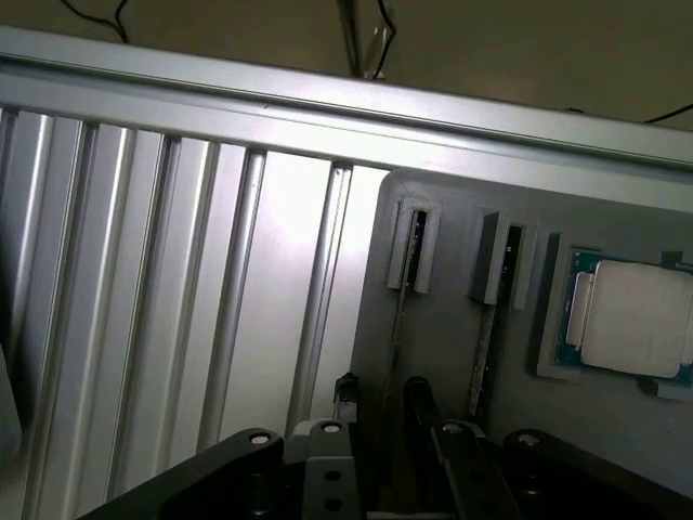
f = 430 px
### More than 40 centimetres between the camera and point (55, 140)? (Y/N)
N

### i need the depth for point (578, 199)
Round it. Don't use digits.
eighteen centimetres

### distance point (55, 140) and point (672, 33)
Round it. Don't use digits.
one hundred twenty-seven centimetres

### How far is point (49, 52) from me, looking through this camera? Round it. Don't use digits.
nineteen centimetres

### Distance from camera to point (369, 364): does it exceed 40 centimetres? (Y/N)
N

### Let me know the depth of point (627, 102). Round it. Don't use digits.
ninety-eight centimetres

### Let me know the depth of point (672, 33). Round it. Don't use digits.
ninety-seven centimetres

